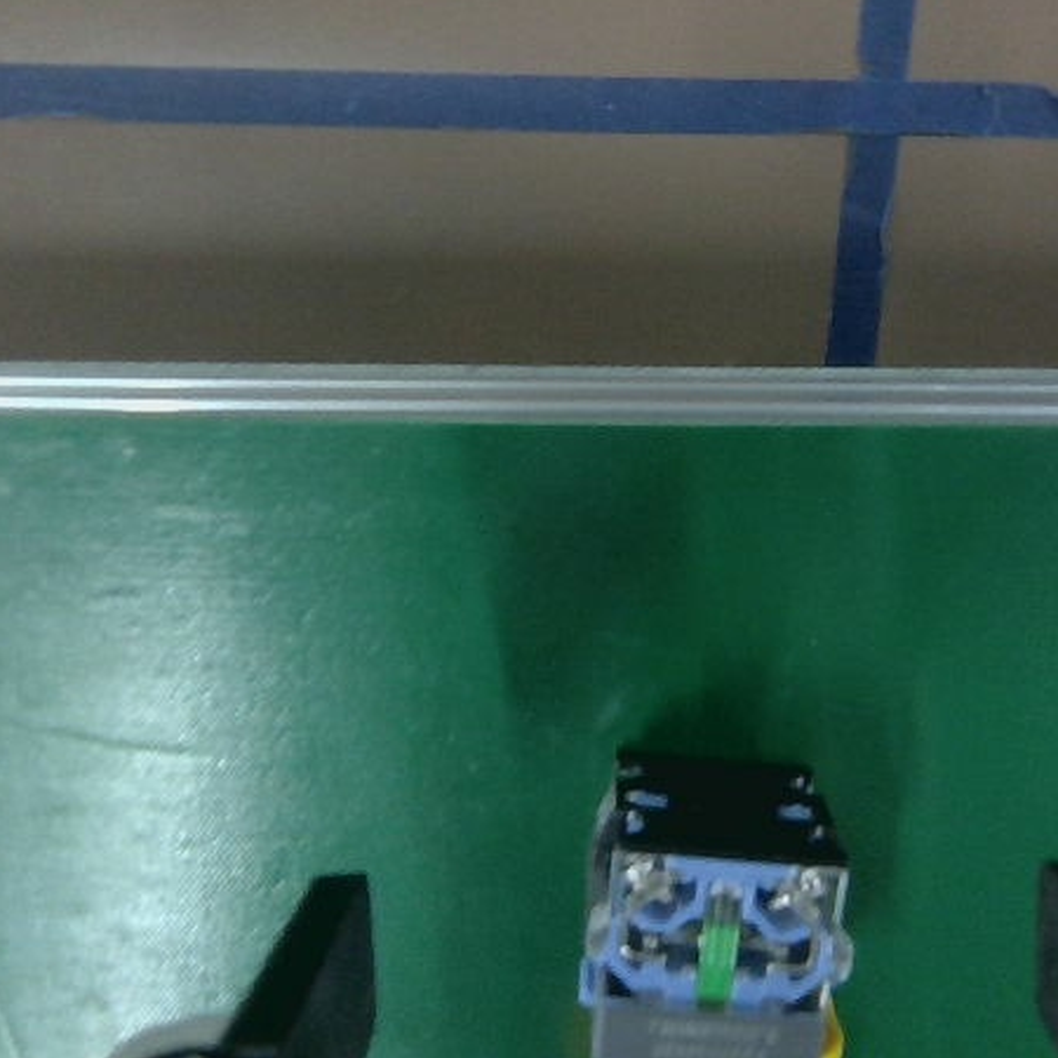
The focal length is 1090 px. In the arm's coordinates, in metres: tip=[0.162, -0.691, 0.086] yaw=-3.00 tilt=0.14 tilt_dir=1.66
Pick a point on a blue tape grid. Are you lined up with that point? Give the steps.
Blue tape grid: at (875, 109)
Going straight down, the gripper lands at: (696, 889)
Error right in the image: about 0.040 m
Error up in the image: about 0.113 m
Image right, in the arm's axes = (cos(yaw), sin(yaw)) = (cos(-3.00), sin(-3.00)) = (-0.990, -0.141)
Image up, in the arm's axes = (-sin(yaw), cos(yaw)) = (0.141, -0.990)
Move = error right * image right + error up * image up = 0.040 * (-0.990, -0.141) + 0.113 * (0.141, -0.990) = (-0.024, -0.118) m
Target = tip + move = (0.162, -0.691) + (-0.024, -0.118) = (0.138, -0.809) m
Length of the move = sqrt((-0.024)^2 + (-0.118)^2) = 0.120 m
Lined up (within 0.02 m)? 0.120 >= 0.02, so no
